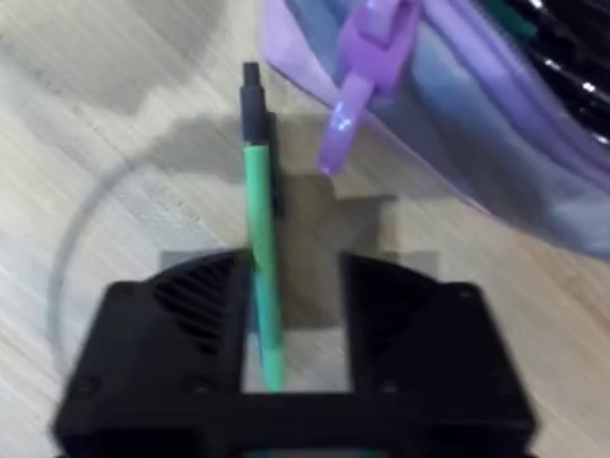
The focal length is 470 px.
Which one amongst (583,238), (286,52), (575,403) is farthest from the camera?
(575,403)

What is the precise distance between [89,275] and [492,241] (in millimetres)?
181

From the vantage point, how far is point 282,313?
21.3 cm

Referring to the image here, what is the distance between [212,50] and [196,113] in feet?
0.088

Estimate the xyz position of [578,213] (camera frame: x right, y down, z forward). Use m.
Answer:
(0.073, -0.004, 0.126)

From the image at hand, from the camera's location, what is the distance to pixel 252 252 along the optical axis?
0.662 ft

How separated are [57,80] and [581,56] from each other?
0.656ft

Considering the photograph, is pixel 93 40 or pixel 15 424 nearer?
pixel 93 40

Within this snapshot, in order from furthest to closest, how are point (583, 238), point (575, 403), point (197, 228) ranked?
point (575, 403)
point (197, 228)
point (583, 238)

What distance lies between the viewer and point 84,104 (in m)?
0.191

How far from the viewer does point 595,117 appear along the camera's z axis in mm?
169

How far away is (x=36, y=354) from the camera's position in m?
0.211

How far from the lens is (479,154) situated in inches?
5.11

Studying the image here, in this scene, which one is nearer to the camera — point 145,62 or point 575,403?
point 145,62

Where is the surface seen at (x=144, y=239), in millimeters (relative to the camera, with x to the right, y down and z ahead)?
(-71, 5, 203)

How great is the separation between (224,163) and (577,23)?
0.466ft

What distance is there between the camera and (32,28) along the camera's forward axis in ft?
0.605

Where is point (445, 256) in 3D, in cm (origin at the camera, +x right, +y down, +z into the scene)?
(6.3, 1.2, 21.3)

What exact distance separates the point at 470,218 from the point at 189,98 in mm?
133

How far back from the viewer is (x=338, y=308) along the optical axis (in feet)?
0.704

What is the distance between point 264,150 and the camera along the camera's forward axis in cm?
19.1

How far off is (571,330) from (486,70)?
0.536 feet

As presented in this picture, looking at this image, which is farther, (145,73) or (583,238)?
(145,73)
